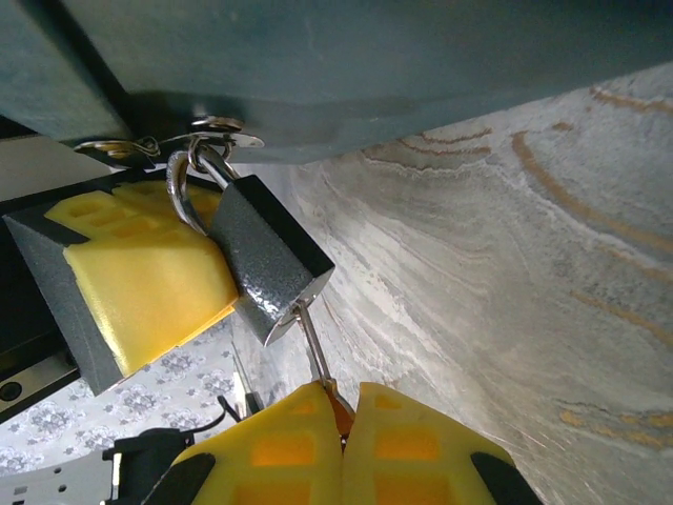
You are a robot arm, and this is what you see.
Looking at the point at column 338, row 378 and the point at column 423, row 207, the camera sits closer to the point at column 423, row 207.
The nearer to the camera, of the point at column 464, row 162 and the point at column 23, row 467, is the point at column 464, row 162.
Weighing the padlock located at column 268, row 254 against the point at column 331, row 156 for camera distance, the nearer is the padlock located at column 268, row 254.
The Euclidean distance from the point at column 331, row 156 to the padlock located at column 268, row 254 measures seven centimetres.
